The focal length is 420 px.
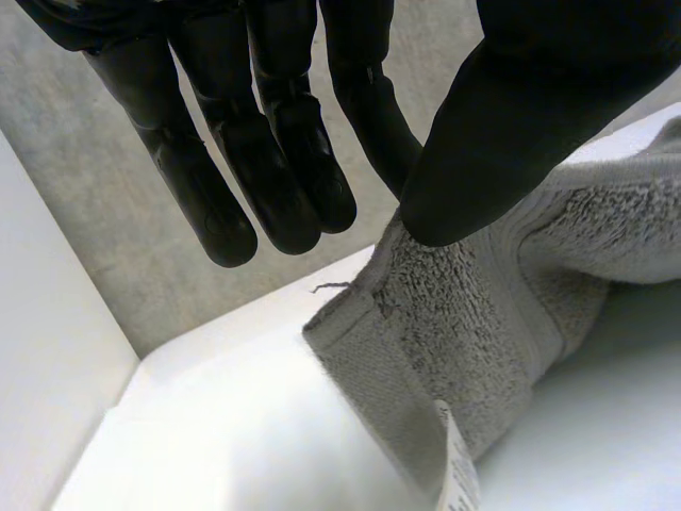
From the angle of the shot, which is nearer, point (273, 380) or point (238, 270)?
point (273, 380)

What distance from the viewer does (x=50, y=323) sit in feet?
1.522

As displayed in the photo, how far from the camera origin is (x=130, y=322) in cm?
61.8

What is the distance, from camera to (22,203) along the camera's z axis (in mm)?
510

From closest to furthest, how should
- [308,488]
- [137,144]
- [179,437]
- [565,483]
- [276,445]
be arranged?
[565,483] → [308,488] → [276,445] → [179,437] → [137,144]

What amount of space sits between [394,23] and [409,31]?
26mm

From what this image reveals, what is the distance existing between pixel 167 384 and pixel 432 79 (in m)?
0.584

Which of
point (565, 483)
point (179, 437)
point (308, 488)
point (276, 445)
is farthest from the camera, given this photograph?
point (179, 437)

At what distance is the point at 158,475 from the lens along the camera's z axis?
34.1 centimetres

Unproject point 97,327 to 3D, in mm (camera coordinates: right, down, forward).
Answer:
(-322, 90, 548)

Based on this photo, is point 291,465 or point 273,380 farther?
point 273,380

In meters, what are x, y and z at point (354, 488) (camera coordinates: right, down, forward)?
(0.008, 0.143, 0.259)

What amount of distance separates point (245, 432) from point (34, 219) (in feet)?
1.296

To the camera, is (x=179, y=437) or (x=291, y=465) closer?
(x=291, y=465)

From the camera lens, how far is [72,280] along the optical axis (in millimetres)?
540

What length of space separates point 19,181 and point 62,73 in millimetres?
151

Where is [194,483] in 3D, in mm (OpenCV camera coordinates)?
(-112, 170, 314)

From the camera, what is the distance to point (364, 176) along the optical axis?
26.06 inches

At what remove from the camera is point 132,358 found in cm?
60.1

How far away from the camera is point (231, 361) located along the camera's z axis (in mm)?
492

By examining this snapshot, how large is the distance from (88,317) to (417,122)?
0.552 meters

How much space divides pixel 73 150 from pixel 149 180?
101 millimetres

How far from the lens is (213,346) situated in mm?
553
